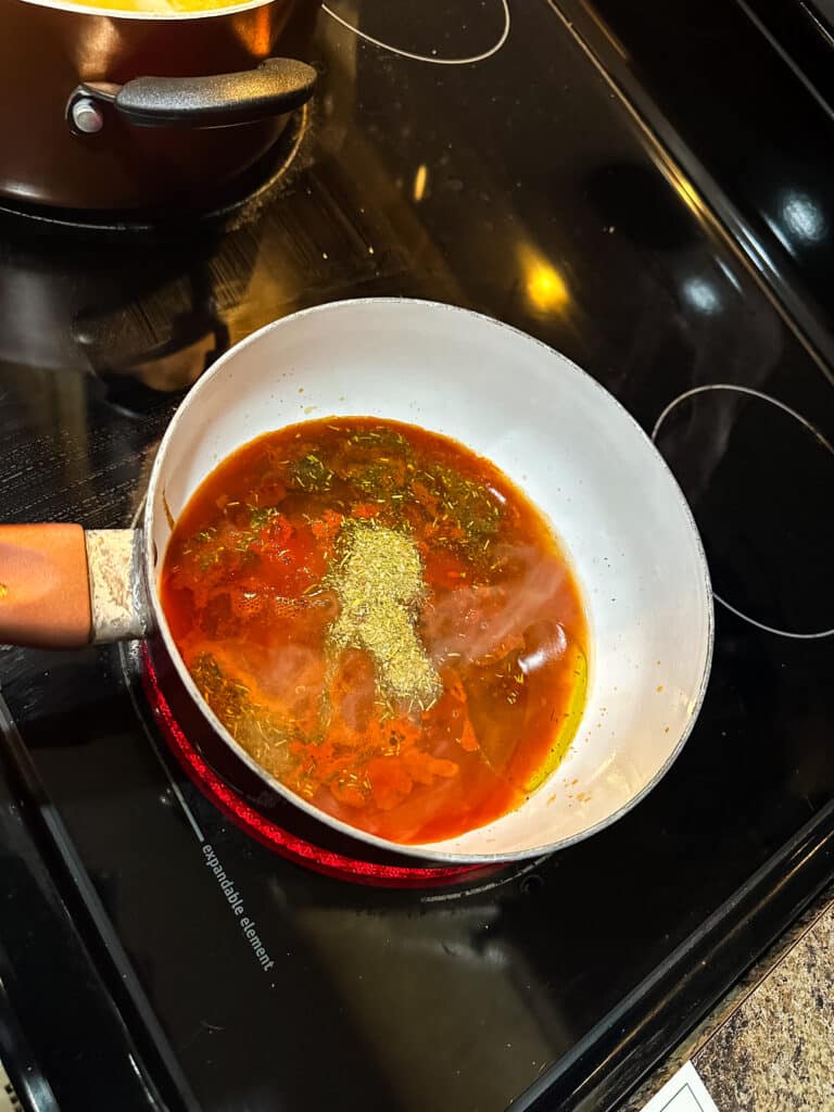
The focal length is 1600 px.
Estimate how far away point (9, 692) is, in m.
0.506
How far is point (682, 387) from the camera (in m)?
0.649
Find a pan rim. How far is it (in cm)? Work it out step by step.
Pixel: (290, 795)
Opposite edges: (215, 364), (615, 818)
Apparent size = √((615 - 215)² + (818 - 364)²) = 605 px
Actual size ≈ 17.3 cm
Depth = focal length · actual size / apparent size = 1600 · 17.3 / 605 = 45.8 cm
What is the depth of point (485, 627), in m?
0.550
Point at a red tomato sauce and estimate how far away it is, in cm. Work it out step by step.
Pixel: (380, 623)
Opposite edges: (220, 464), (541, 781)
Apparent size = √((541 - 220)² + (781 - 464)²) = 451 px
Actual size ≈ 15.0 cm
Depth = focal length · actual size / apparent size = 1600 · 15.0 / 451 = 53.2 cm
